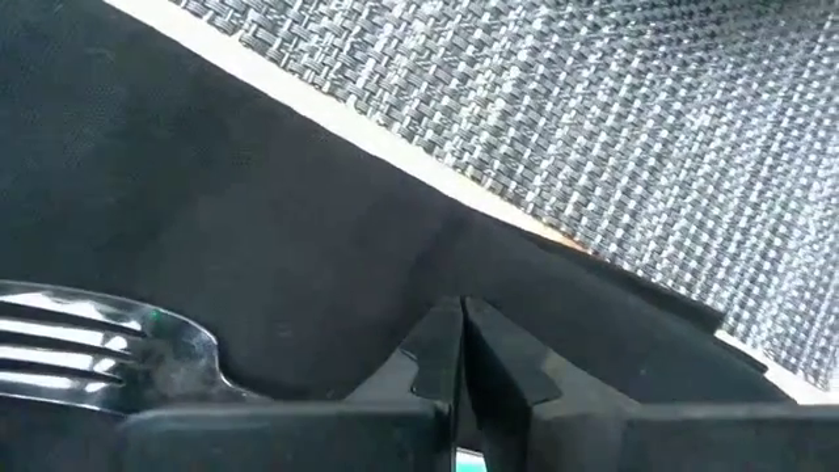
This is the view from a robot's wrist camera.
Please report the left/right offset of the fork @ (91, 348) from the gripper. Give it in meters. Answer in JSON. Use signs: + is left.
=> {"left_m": 0.095}
